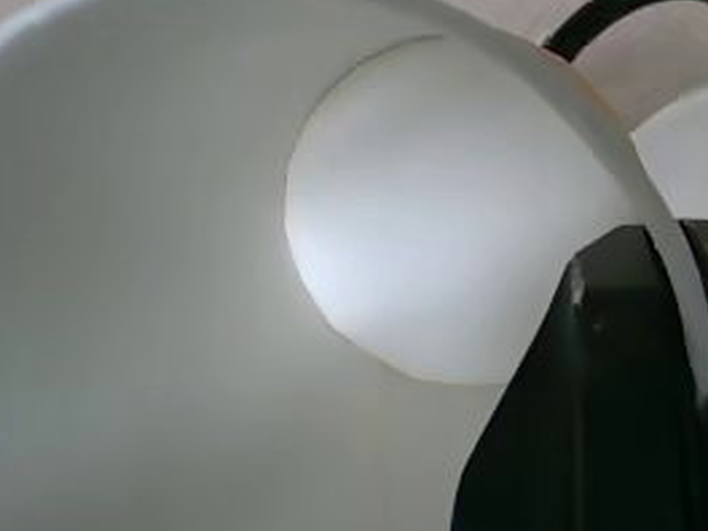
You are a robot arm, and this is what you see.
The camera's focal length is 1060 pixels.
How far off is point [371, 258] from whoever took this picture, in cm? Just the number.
14.3

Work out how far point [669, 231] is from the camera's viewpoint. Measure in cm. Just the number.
7.6

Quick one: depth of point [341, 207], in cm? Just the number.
14.1

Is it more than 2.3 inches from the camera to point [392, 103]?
yes

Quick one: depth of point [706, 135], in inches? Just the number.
8.2

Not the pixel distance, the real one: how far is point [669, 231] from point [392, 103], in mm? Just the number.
61

